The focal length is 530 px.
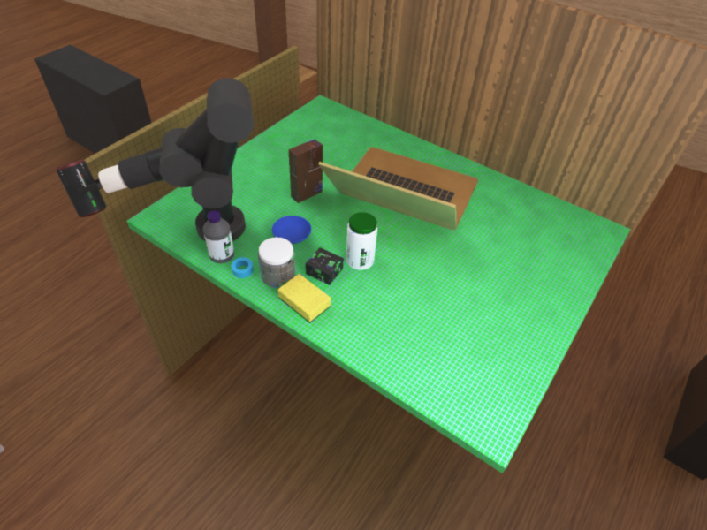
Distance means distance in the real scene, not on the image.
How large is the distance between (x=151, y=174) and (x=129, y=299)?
1331mm

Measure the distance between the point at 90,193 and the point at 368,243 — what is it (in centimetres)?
65.6

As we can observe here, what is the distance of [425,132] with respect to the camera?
170.6 cm

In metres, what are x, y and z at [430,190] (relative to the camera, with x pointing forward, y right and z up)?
(1.537, 0.226, 0.218)

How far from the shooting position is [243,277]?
1298mm

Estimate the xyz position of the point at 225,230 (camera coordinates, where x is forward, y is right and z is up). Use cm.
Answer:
(126.7, -30.7, 8.4)

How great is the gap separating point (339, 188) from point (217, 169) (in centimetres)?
38.0

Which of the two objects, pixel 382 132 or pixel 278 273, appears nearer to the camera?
pixel 278 273

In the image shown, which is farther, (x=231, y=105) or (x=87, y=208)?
(x=87, y=208)

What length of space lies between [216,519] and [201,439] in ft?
0.983

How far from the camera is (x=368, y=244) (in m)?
1.264

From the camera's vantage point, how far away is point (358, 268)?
1324 millimetres

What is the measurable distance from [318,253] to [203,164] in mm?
343

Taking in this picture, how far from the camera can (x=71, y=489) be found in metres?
1.825

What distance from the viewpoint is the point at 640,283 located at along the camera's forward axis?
2.588 metres

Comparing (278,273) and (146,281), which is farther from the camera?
(146,281)

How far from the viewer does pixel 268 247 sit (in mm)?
1237

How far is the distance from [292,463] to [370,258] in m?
0.995

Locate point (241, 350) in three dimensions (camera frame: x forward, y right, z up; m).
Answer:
(2.232, -0.474, -0.361)

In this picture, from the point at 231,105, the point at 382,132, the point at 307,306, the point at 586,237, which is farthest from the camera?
the point at 382,132

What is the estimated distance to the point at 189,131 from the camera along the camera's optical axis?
118.5 cm

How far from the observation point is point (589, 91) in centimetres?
132.7

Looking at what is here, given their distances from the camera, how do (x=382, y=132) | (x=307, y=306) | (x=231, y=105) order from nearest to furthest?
(x=231, y=105)
(x=307, y=306)
(x=382, y=132)
